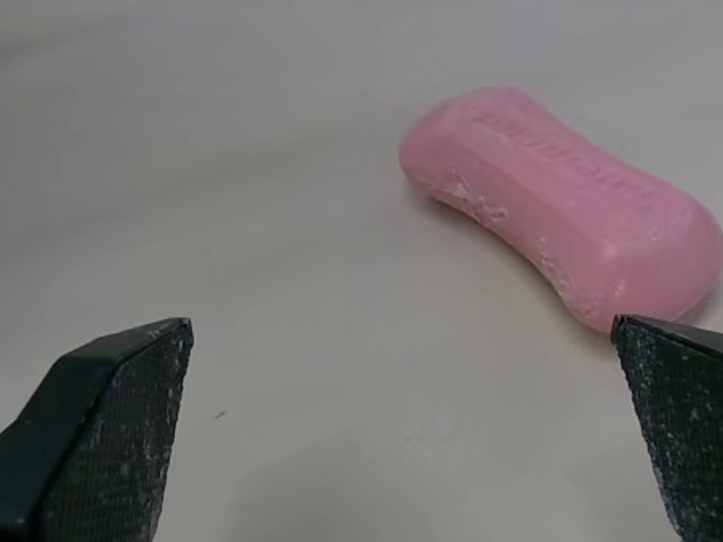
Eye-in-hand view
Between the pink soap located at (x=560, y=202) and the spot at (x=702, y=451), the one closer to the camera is the spot at (x=702, y=451).
